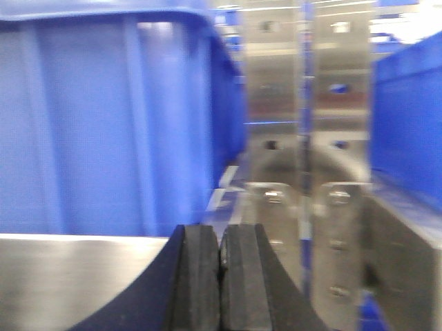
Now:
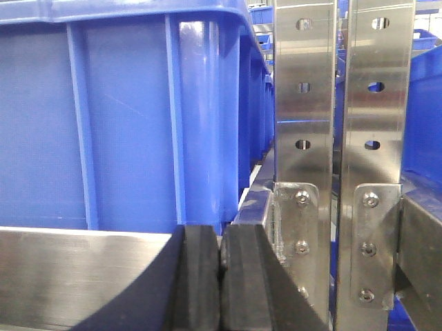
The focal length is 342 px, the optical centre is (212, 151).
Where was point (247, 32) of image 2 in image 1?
[212, 34]
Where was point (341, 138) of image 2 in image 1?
[310, 138]
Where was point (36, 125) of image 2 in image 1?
out of view
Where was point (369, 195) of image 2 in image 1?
[338, 194]
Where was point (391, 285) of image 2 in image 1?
[362, 281]
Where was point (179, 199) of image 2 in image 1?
[147, 201]
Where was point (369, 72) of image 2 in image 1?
[334, 74]
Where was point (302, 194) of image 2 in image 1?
[274, 193]
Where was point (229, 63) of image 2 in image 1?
[196, 63]
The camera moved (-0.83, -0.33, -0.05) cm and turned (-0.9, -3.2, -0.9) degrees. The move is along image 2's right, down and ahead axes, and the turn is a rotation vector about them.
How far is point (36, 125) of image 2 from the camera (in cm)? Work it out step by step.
In image 1: out of view, so can't triangulate
Depth ~ 23.3 cm
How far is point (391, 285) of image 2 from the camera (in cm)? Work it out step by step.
In image 1: (362, 281)
Lens distortion: small
Without the rotation = (362, 281) rotated by (0.9, 3.2, 0.9) degrees = (382, 281)
Disparity in x = 382 - 391 = -9 px, too small to triangulate
Depth ~ 31.9 cm
